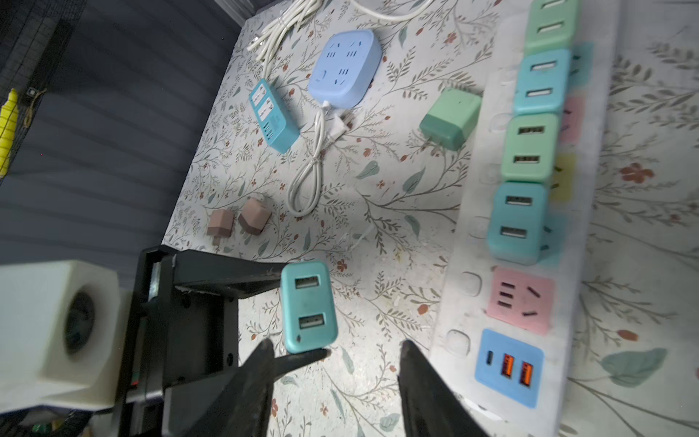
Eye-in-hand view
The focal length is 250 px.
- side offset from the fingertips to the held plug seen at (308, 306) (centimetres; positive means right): -1.3
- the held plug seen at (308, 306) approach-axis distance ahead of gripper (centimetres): 2.8
